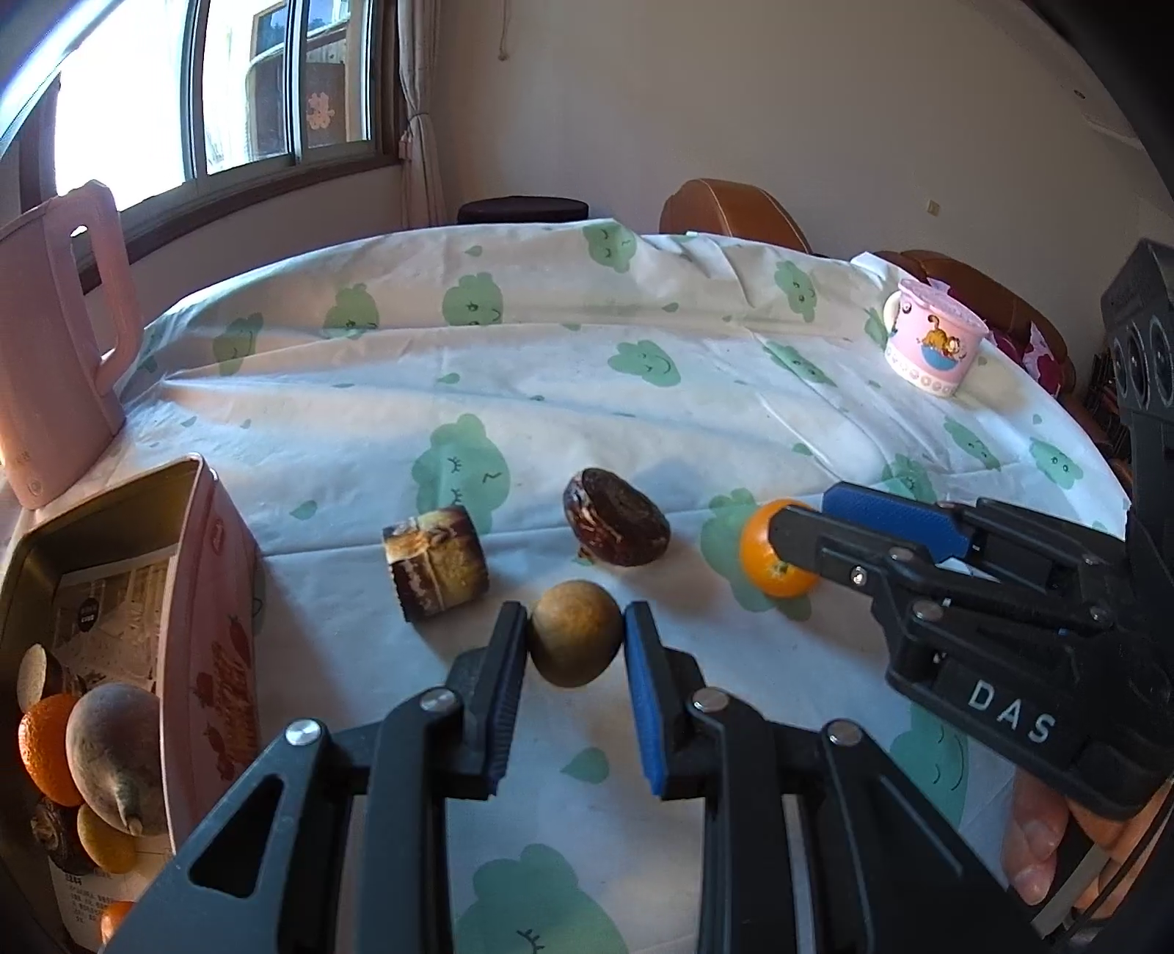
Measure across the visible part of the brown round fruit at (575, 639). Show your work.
Actual size ≈ 2.8 cm
Edge pixels: (575, 580), (575, 687)
Size in the image = 687 - 580 = 107 px
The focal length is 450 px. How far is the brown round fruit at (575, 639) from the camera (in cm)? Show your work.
Distance = focal length × actual size / size in the image = 450 × 2.8 / 107 = 11.8 cm
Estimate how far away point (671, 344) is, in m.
0.30
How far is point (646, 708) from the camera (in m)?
0.08
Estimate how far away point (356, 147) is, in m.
1.33
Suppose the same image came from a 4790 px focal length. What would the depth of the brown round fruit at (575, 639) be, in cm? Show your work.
Distance = focal length × actual size / size in the image = 4790 × 2.8 / 107 = 125.3 cm
